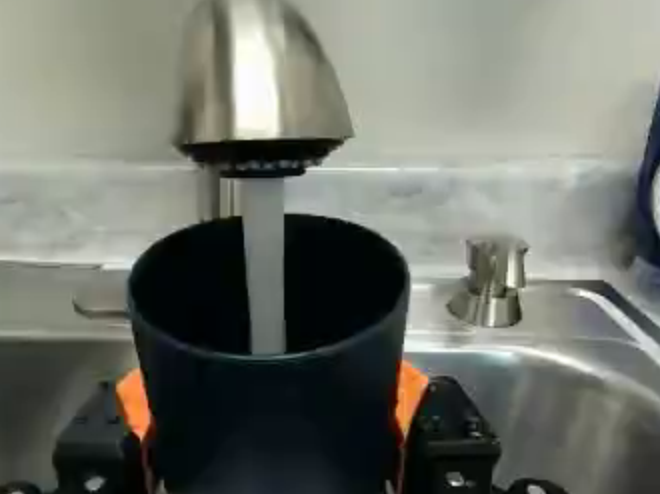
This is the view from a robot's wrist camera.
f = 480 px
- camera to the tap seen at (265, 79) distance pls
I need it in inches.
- About 4.9 in
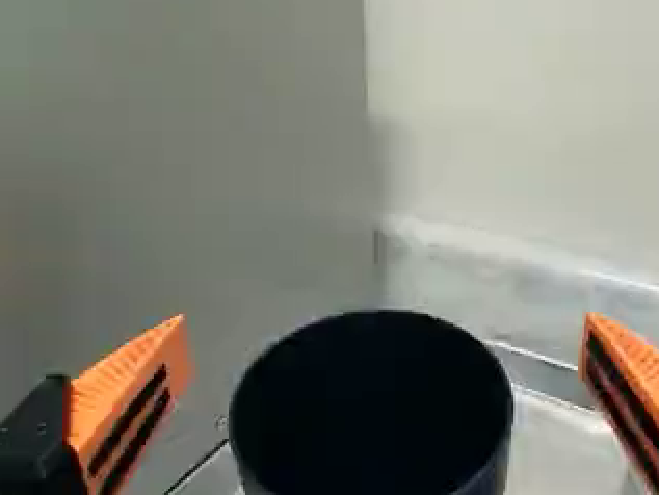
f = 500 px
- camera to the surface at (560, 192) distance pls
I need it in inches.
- About 14.6 in
